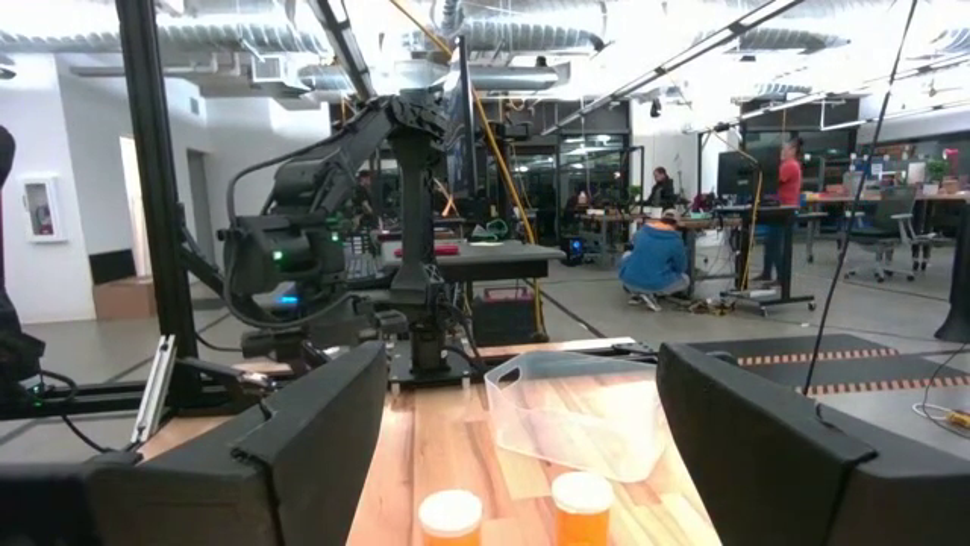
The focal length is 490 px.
Along the tool axis, the white cap at 449,513 sits beyond the tool tip by 172 mm.
Measured sideways from the fingers, the position of the white cap at 449,513 is 35 mm to the left.
To point right at the white cap at 449,513, the image-frame shift for the gripper is down.
